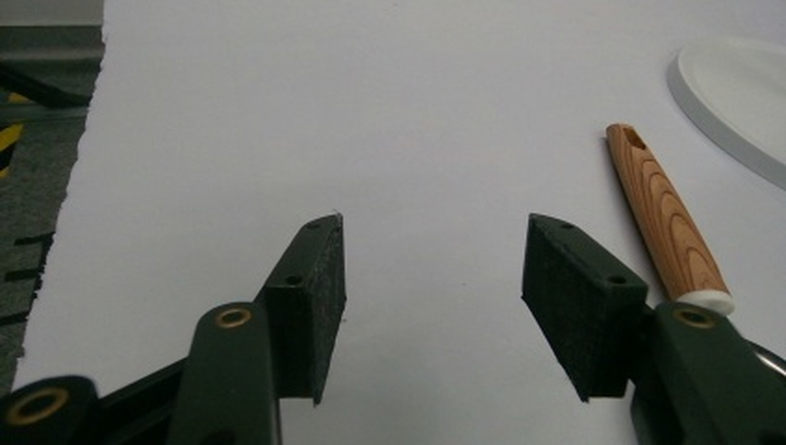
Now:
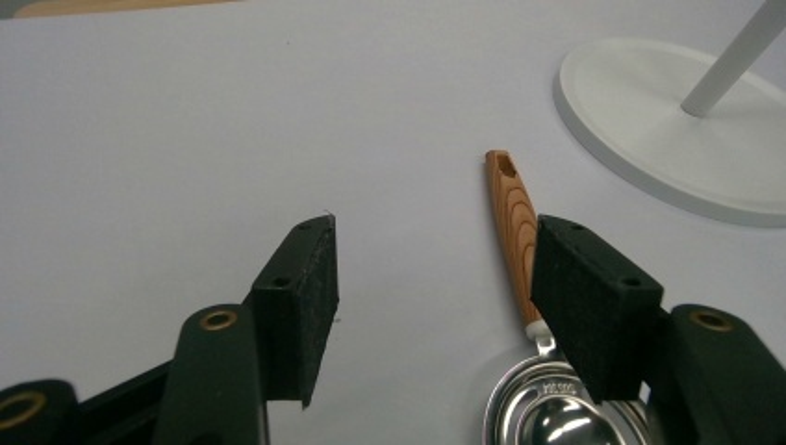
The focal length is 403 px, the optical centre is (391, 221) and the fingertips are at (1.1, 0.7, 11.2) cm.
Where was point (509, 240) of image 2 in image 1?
[649, 208]
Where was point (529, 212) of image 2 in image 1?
[668, 183]
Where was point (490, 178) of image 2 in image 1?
[615, 150]
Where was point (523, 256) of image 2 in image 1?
[669, 226]
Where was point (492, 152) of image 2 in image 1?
[615, 126]
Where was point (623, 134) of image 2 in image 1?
[753, 126]
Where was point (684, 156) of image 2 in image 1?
out of view
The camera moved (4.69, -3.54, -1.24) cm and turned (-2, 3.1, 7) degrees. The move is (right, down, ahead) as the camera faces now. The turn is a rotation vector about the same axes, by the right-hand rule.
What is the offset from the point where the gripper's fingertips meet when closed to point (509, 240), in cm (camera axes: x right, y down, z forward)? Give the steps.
Same point in image 1: (649, 208)
Lens distortion: small
With the camera's turn undone = (649, 208) rotated by (2, -3.1, -7) degrees = (616, 165)
Parallax in x = 616 - 509 = 107 px
Pixels from centre = 616 - 391 = 225 px
Depth = (focal length × move right - pixels from centre × move ahead) / parallax = (403 × 4.69 - 225 × (-1.24)) / 107 = (1890.07 - (-279)) / 107 = 2169.07 / 107 = 20.3 cm
Right of the camera = (x - centre x) × depth / focal length = (509 - 391) × 20.3 / 403 = 5.9 cm
Down from the camera = (y - centre y) × depth / focal length = (240 - 221) × 20.3 / 403 = 1.0 cm
From the fingertips = (right, down, depth) - fingertips = (5.9, 1.0, 20.3) - (1.1, 0.7, 11.2) = (4.8, 0.3, 9.1) cm
If I closed now, would that point be between the fingertips? no
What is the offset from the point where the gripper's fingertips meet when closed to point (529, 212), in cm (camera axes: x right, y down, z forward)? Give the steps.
Same point in image 1: (668, 183)
Lens distortion: small
With the camera's turn undone = (668, 183) rotated by (2, -3.1, -7) degrees = (631, 139)
Parallax in x = 631 - 529 = 102 px
Pixels from centre = 631 - 391 = 240 px
Depth = (focal length × move right - pixels from centre × move ahead) / parallax = (403 × 4.69 - 240 × (-1.24)) / 102 = (1890.07 - (-297.6)) / 102 = 2187.67 / 102 = 21.4 cm
Right of the camera = (x - centre x) × depth / focal length = (529 - 391) × 21.4 / 403 = 7.3 cm
Down from the camera = (y - centre y) × depth / focal length = (212 - 221) × 21.4 / 403 = -0.5 cm
From the fingertips = (right, down, depth) - fingertips = (7.3, -0.5, 21.4) - (1.1, 0.7, 11.2) = (6.2, -1.2, 10.2) cm
If I closed now, would that point be between the fingertips? no
